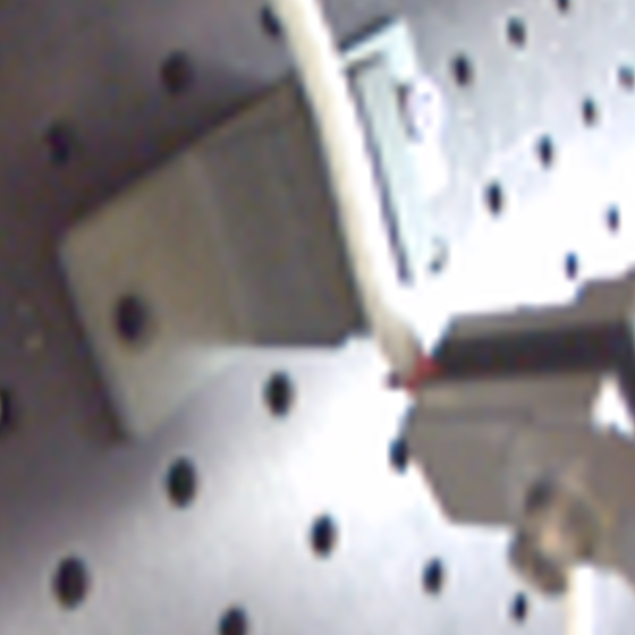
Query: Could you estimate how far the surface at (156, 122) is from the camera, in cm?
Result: 15.8
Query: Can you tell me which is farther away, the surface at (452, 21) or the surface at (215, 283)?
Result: surface at (452, 21)
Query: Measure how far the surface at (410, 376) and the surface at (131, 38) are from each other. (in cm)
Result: 6.7
